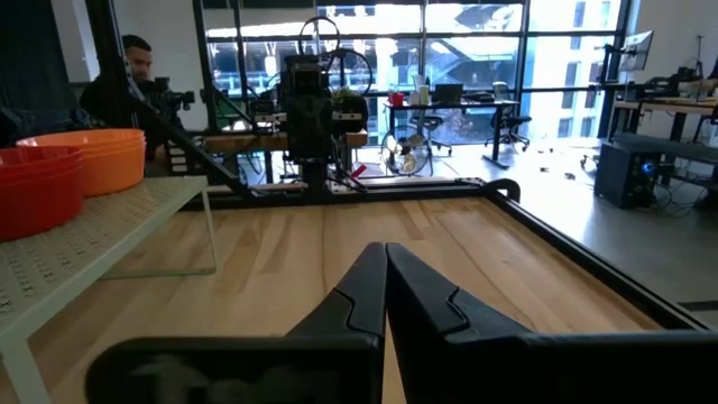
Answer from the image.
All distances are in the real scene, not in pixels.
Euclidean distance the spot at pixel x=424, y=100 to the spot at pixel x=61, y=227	431.9 cm
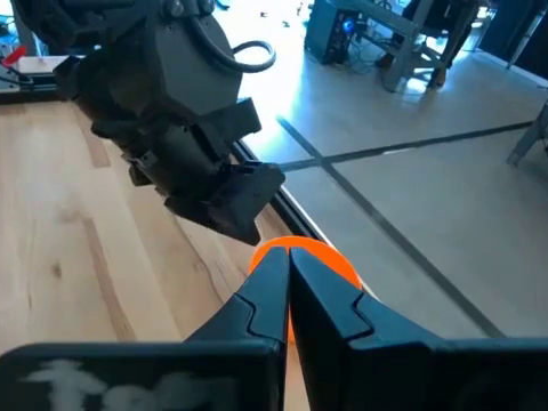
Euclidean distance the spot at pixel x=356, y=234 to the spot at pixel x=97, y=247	155.3 cm
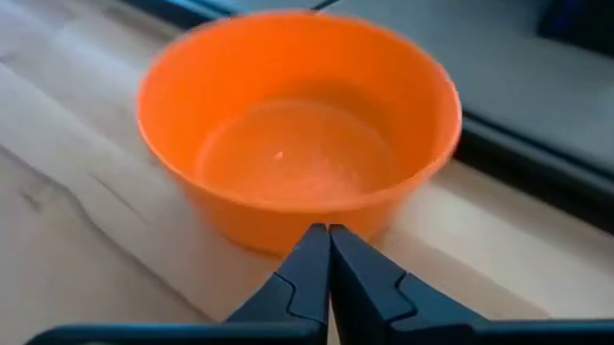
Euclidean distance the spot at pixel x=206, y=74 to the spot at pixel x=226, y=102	1.7 cm
